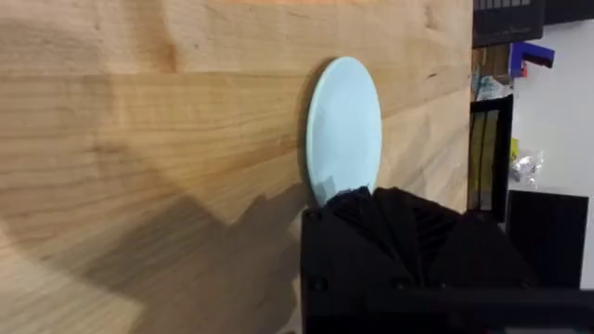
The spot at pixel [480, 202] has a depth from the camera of 114.1 centimeters.
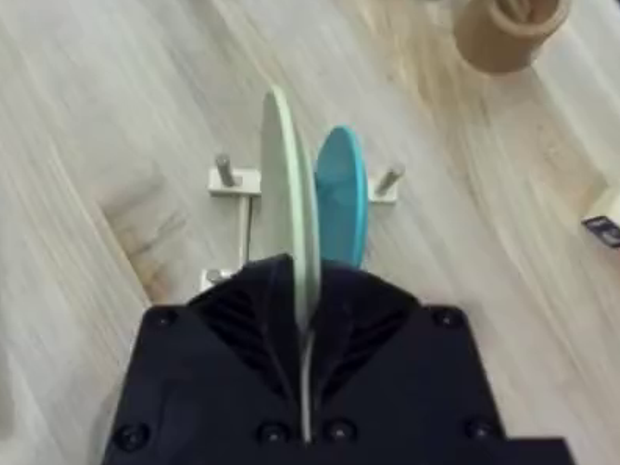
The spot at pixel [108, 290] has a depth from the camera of 37.5 centimeters.
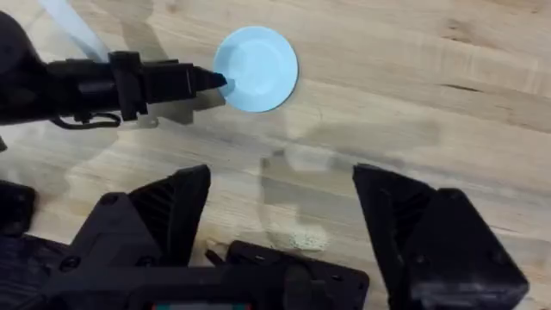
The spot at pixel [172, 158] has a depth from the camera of 44.7 centimeters.
